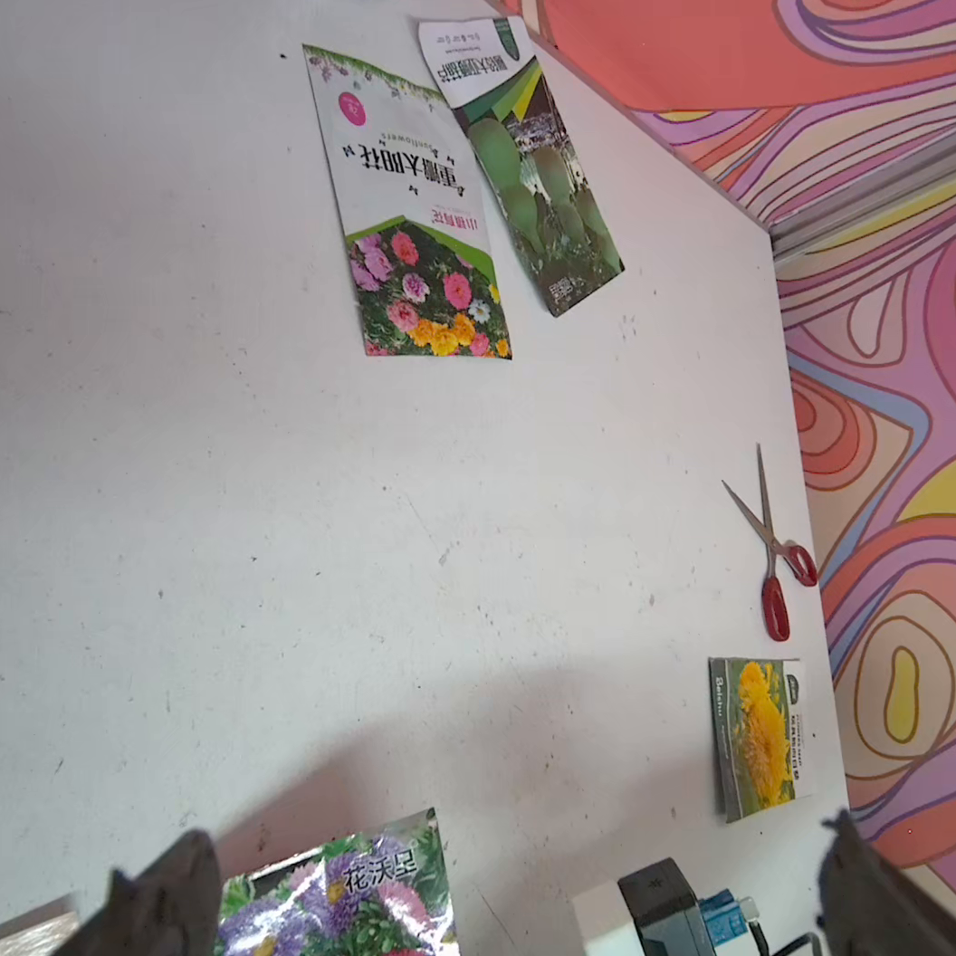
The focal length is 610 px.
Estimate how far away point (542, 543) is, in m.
0.37
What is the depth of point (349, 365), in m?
0.29
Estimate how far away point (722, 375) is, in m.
0.57
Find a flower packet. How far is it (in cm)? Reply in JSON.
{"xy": [481, 57], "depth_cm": 39.0}
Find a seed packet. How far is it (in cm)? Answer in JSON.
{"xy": [408, 181], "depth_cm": 33.4}
